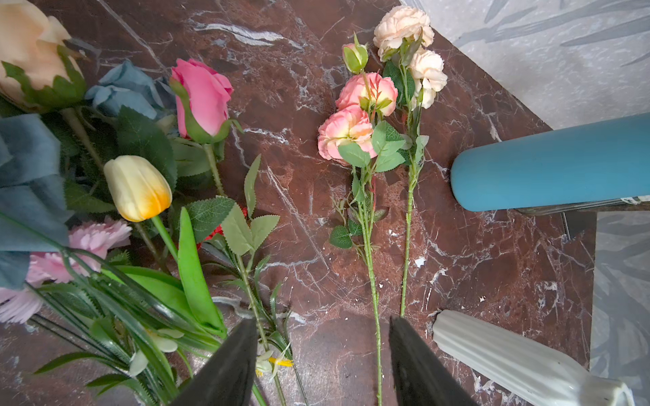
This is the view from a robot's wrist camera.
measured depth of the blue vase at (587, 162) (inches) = 9.4
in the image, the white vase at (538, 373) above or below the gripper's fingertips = below
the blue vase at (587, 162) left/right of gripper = right
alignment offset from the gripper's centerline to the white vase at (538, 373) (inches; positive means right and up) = [8.7, -6.5]
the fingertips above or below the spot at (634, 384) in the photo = above
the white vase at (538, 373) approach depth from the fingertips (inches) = 2.8
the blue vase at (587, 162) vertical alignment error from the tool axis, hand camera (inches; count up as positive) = 0.6
